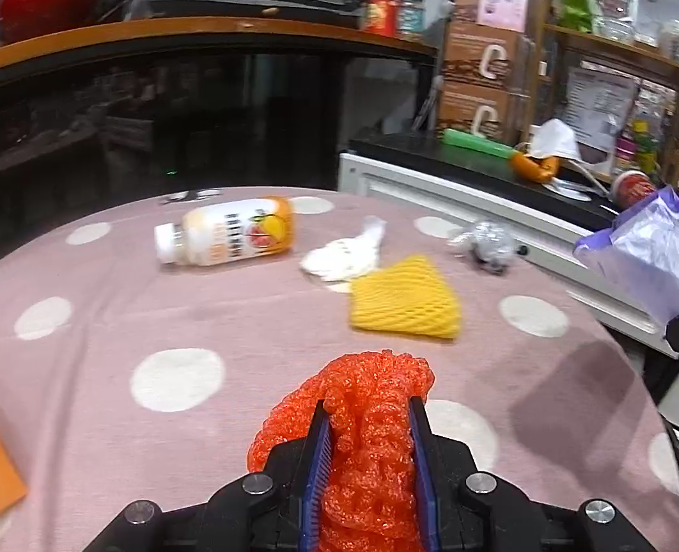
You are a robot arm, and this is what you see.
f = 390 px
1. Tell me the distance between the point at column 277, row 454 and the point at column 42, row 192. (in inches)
56.7
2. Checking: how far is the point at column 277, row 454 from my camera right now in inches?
3.5
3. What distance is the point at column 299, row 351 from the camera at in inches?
11.4
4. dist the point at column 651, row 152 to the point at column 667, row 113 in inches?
5.8
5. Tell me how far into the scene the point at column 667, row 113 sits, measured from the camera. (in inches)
24.8
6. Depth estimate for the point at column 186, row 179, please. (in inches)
52.0
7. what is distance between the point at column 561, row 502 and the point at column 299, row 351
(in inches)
8.3
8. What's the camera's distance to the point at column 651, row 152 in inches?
25.0
